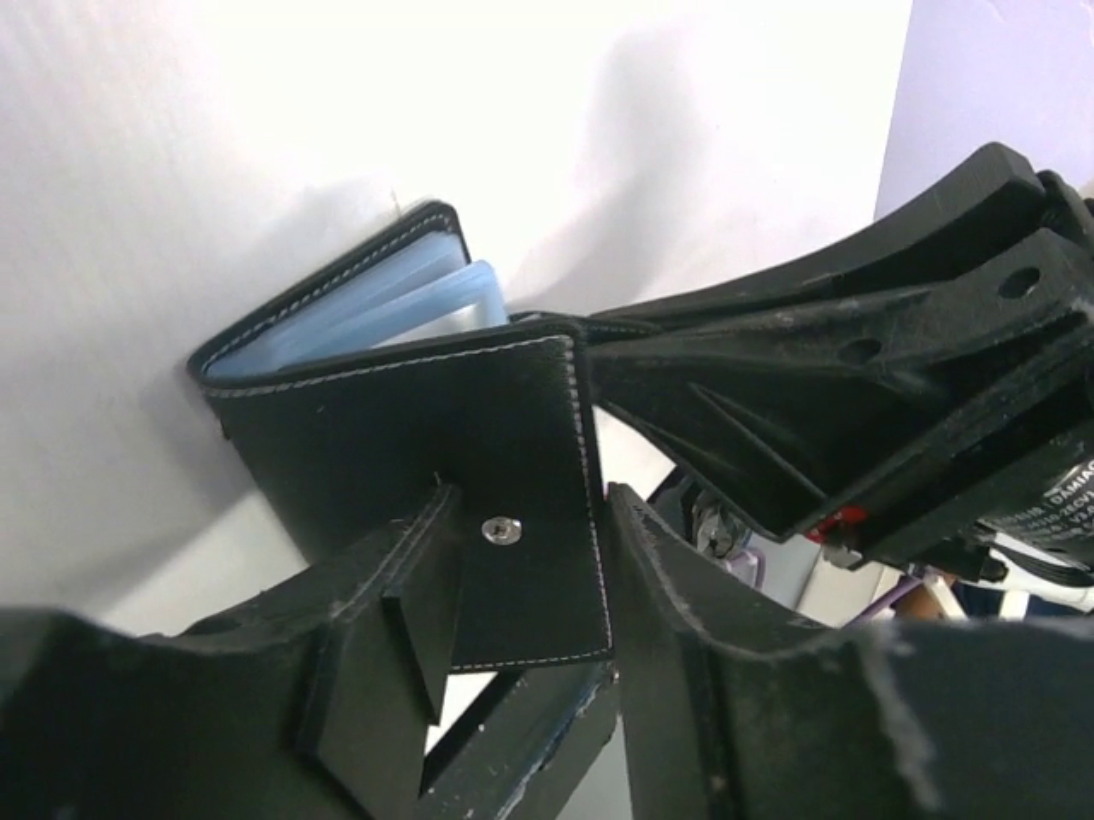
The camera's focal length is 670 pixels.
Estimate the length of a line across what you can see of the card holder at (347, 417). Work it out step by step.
Actual size ≈ 12.0 cm
Edges: (330, 265), (580, 660)
Size in pixels = √((580 - 330)² + (660 - 265)²) = 467 px
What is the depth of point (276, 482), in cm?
14.6
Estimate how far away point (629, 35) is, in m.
0.221
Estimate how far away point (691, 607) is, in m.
0.077
